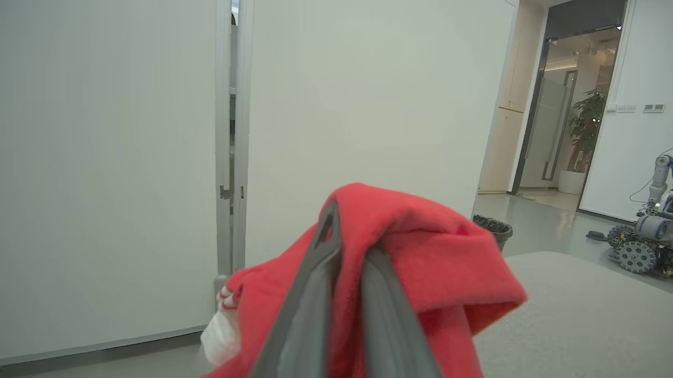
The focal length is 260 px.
The distance from the camera to pixel 581,169 comes out to 3546 mm.
The z-distance from the camera to pixel 521,174 is 3530 mm.
Looking through the camera, pixel 260,211 is about 755 mm away.
